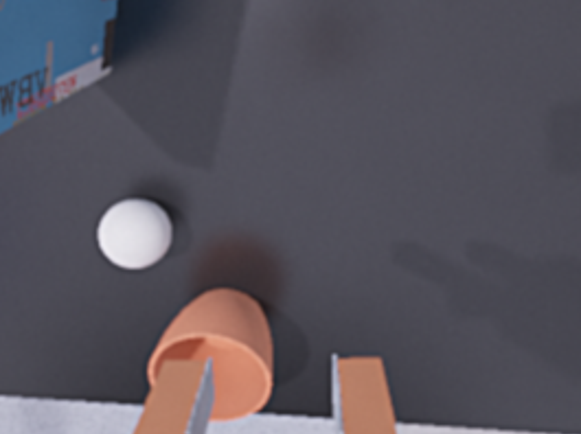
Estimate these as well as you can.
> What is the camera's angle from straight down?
30°
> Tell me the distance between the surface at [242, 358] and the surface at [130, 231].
6 in
